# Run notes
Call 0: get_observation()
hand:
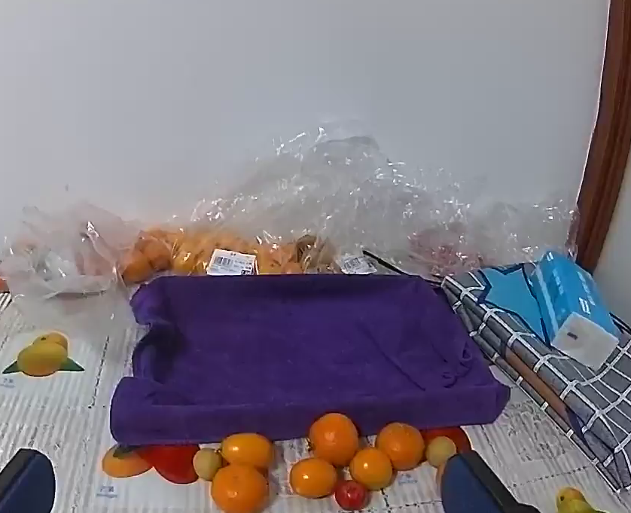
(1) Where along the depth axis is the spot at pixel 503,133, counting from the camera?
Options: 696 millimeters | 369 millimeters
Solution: 696 millimeters
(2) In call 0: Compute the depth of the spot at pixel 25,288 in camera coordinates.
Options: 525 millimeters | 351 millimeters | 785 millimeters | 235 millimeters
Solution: 351 millimeters
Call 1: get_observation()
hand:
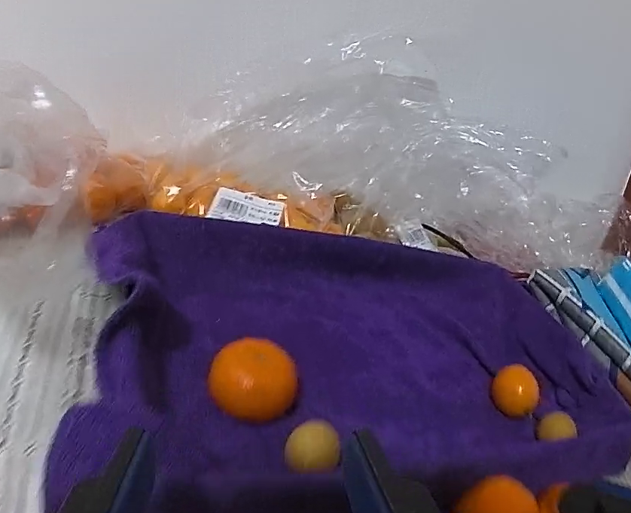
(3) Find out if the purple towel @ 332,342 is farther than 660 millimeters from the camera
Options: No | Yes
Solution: No
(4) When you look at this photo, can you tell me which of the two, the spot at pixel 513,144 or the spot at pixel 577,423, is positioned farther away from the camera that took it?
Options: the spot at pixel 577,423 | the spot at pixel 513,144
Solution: the spot at pixel 513,144
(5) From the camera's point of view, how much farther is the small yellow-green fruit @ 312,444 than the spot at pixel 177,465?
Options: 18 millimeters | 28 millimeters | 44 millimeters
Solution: 44 millimeters
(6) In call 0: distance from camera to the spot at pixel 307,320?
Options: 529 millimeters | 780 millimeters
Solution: 529 millimeters
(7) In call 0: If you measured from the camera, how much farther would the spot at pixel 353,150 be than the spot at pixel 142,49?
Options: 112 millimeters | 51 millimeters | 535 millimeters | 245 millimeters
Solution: 112 millimeters
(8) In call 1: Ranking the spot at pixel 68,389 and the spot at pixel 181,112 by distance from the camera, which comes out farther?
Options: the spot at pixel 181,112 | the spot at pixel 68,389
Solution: the spot at pixel 181,112
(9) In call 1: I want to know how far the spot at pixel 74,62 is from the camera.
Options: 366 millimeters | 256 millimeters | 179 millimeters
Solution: 366 millimeters
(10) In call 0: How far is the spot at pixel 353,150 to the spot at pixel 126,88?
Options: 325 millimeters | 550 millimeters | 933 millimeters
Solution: 325 millimeters
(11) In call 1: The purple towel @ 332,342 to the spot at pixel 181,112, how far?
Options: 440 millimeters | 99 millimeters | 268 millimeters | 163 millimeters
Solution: 268 millimeters
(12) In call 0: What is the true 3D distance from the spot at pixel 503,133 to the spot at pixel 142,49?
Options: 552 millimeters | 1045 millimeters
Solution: 552 millimeters
